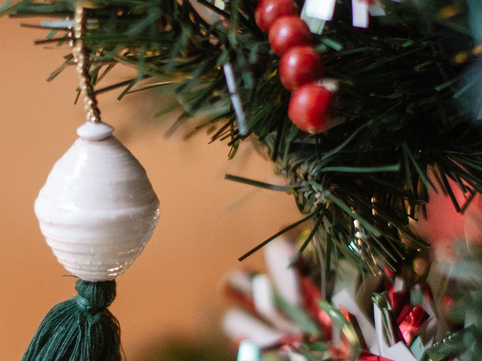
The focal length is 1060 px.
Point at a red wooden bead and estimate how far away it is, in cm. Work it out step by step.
Pixel: (310, 108)
Opposite edges: (307, 131), (315, 82)
Size in the image = sqrt((315 - 307)^2 + (131 - 82)^2) = 50 px
True size ≈ 1.2 cm
Depth = focal length * true size / size in the image = 1060 * 1.2 / 50 = 25.4 cm
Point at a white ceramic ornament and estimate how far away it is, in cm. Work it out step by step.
Pixel: (98, 205)
Opposite edges: (96, 280), (98, 123)
Size in the image = sqrt((98 - 96)^2 + (280 - 123)^2) = 157 px
True size ≈ 4.5 cm
Depth = focal length * true size / size in the image = 1060 * 4.5 / 157 = 30.4 cm
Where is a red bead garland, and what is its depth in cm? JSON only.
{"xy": [292, 54], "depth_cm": 25.6}
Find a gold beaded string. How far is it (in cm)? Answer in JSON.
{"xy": [80, 18], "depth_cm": 27.3}
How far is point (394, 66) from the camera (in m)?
0.271
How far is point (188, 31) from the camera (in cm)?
26.7
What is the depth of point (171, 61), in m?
0.267
